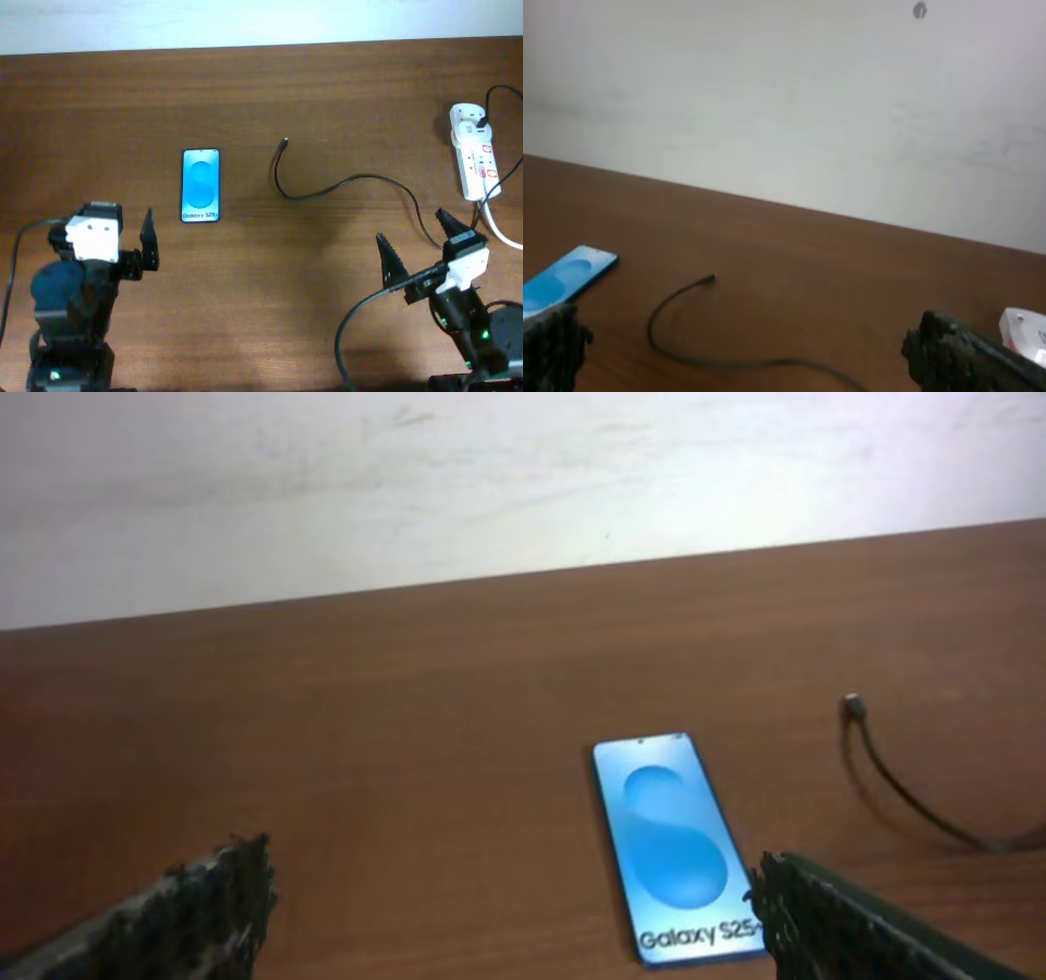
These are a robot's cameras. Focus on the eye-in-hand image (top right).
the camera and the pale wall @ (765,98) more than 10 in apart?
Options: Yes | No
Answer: Yes
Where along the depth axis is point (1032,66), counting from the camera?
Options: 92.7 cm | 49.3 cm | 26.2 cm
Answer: 49.3 cm
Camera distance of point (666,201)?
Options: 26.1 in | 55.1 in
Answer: 26.1 in
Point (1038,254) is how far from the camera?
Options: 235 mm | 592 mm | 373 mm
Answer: 592 mm
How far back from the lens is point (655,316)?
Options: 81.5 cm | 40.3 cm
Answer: 40.3 cm
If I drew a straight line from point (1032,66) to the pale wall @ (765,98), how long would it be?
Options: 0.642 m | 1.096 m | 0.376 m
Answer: 0.376 m
